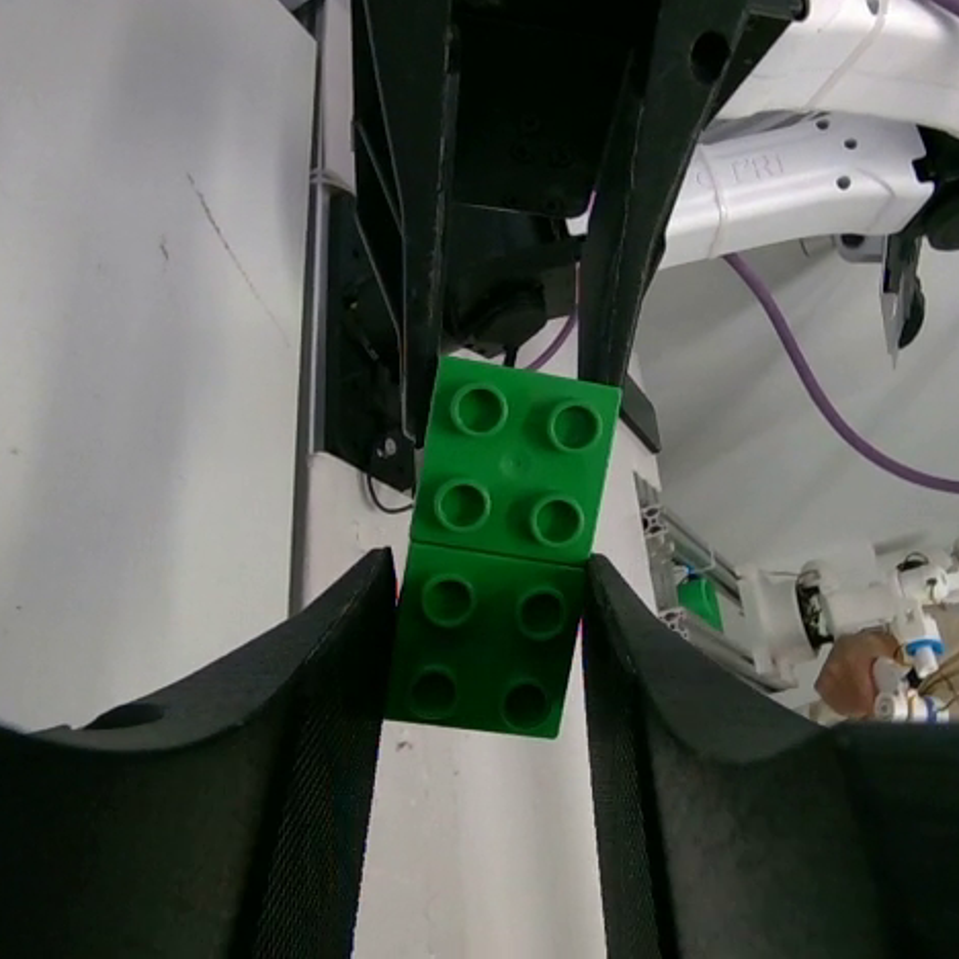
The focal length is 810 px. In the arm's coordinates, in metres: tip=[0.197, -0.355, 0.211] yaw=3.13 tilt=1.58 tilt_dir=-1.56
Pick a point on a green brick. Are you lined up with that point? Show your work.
Green brick: pixel (488, 621)
Spot straight below the gripper: (488, 567)
Offset right in the picture ≈ -0.003 m
Offset up in the picture ≈ -0.014 m
Picture right, in the arm's axes = (cos(yaw), sin(yaw)) = (cos(3.13), sin(3.13)) = (-1.000, 0.012)
Picture up, in the arm's axes = (-sin(yaw), cos(yaw)) = (-0.012, -1.000)
Move = offset right × picture right + offset up × picture up = -0.003 × (-1.000, 0.012) + (-0.014) × (-0.012, -1.000) = (0.003, 0.014) m
New position = tip + move = (0.197, -0.355) + (0.003, 0.014) = (0.200, -0.341) m
Distance to move = √(0.003² + 0.014²) = 0.014 m
Lined up (within 0.02 m)? 0.014 < 0.02, so yes
